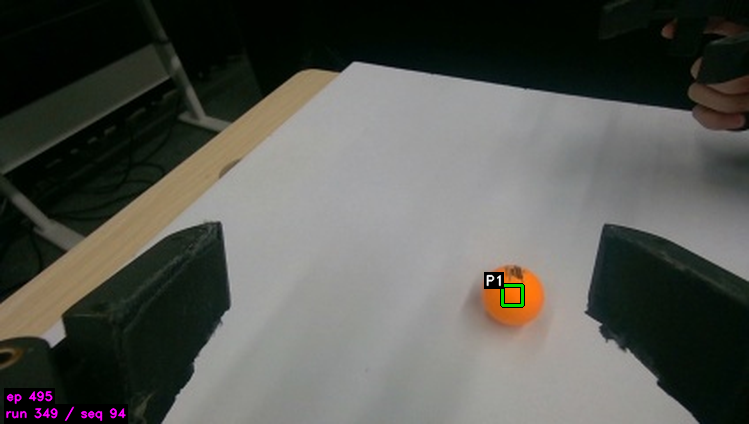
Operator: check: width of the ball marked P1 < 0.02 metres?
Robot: no
